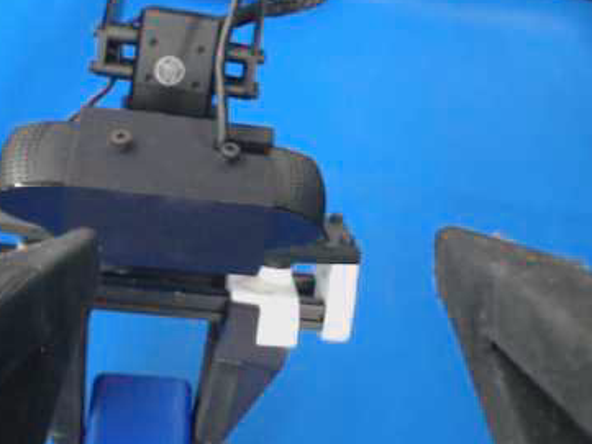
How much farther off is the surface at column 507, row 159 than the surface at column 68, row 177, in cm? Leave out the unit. 35.2
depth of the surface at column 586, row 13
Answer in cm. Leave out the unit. 77.1
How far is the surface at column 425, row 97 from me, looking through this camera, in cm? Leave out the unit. 66.3
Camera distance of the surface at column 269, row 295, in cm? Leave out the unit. 33.9
